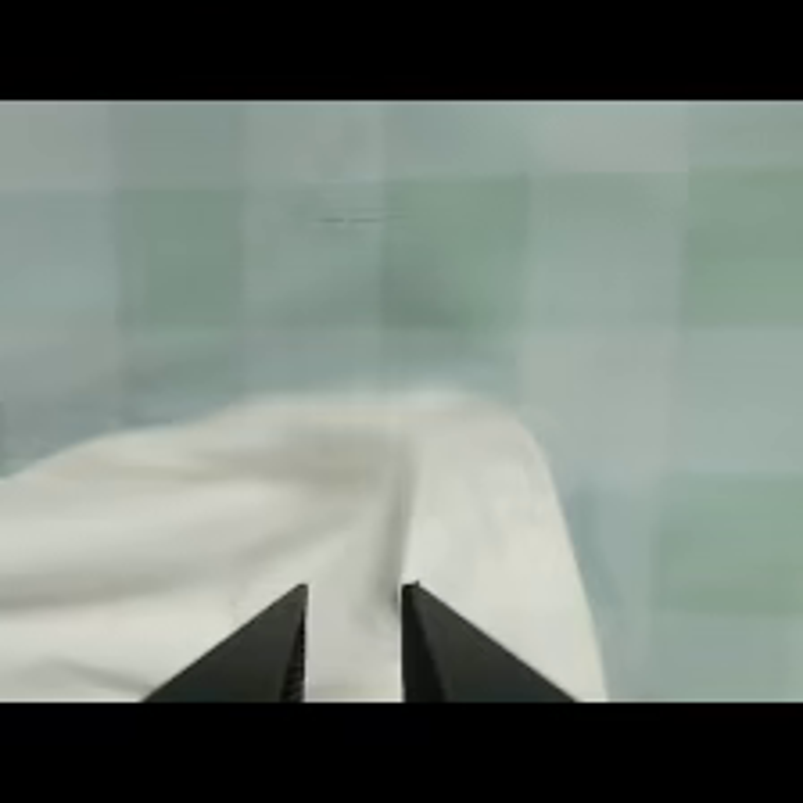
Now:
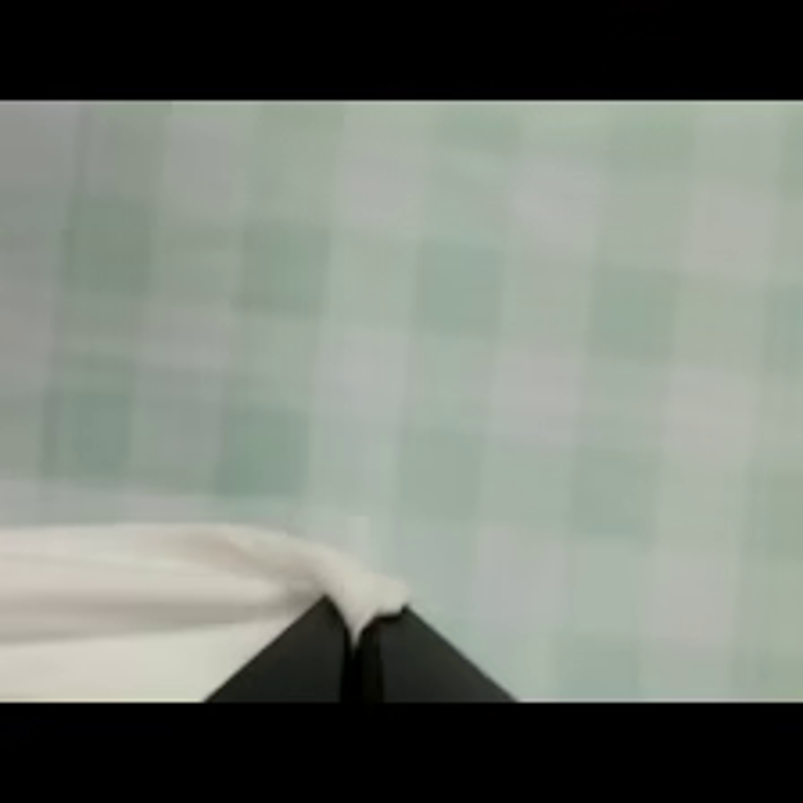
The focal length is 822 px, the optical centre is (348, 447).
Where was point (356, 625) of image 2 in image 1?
moved
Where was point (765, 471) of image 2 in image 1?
out of view
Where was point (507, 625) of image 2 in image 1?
out of view
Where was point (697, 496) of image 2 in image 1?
out of view
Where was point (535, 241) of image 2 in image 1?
out of view
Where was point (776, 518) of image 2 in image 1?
out of view
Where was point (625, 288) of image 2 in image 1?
out of view
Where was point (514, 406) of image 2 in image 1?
out of view
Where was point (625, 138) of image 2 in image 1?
out of view
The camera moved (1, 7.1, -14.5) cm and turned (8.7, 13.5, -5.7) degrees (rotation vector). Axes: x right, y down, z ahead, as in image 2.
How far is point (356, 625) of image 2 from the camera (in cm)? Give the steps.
Match in image 1: it moved, so can't triangulate
Depth by eye: about 17.7 cm
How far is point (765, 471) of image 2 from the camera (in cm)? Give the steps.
Match in image 1: out of view, so can't triangulate
Depth by eye: about 37.7 cm
